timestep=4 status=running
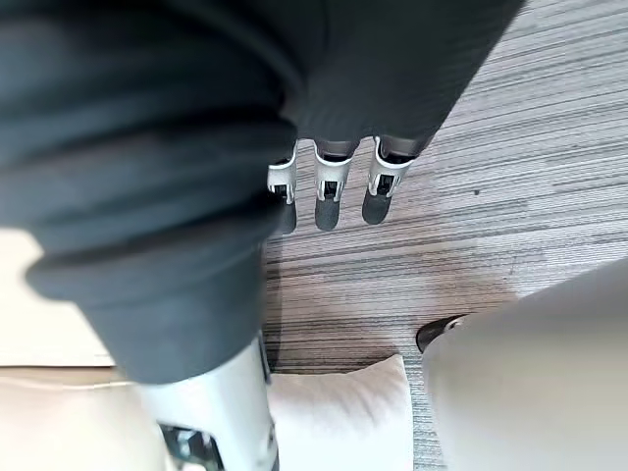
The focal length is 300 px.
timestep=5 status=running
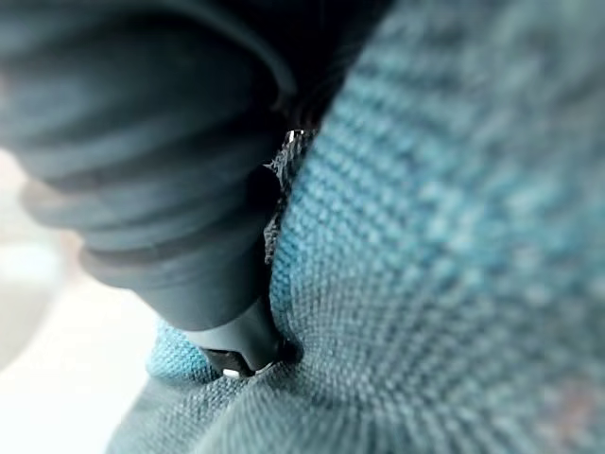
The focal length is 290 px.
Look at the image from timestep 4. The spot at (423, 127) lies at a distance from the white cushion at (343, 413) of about 388 mm.
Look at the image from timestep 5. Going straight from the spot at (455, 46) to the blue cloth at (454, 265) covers 22 mm.
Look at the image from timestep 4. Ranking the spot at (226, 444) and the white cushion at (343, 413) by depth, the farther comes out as the white cushion at (343, 413).
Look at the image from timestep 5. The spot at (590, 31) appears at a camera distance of 22 mm.
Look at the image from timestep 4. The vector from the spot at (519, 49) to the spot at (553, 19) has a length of 93 mm.
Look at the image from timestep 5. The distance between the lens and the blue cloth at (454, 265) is 31 mm.
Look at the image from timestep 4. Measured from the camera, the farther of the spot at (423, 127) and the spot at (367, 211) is the spot at (367, 211).
